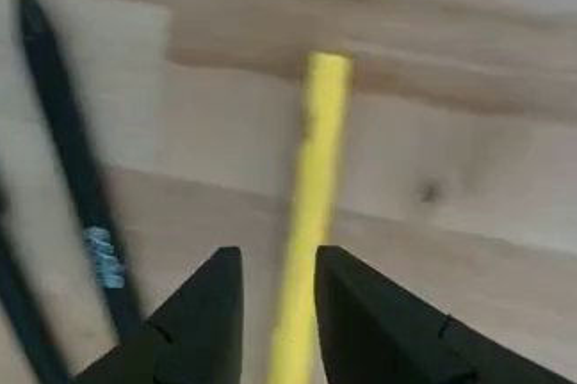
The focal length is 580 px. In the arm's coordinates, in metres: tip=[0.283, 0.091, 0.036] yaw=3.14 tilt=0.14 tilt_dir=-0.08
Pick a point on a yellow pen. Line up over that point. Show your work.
Yellow pen: at (296, 271)
Where the gripper would land: (304, 201)
Error right in the picture ≈ -0.001 m
Error up in the picture ≈ -0.020 m
Picture right, in the arm's axes = (cos(yaw), sin(yaw)) = (cos(3.14), sin(3.14)) = (-1.000, 0.002)
Picture up, in the arm's axes = (-sin(yaw), cos(yaw)) = (-0.002, -1.000)
Move = error right × picture right + error up × picture up = -0.001 × (-1.000, 0.002) + (-0.020) × (-0.002, -1.000) = (0.001, 0.020) m
New position = tip + move = (0.283, 0.091) + (0.001, 0.020) = (0.284, 0.111) m
Length of the move = √(0.001² + 0.020²) = 0.02002 m
Already lined up (within 0.02 m)? 0.02002 ≥ 0.02, so no
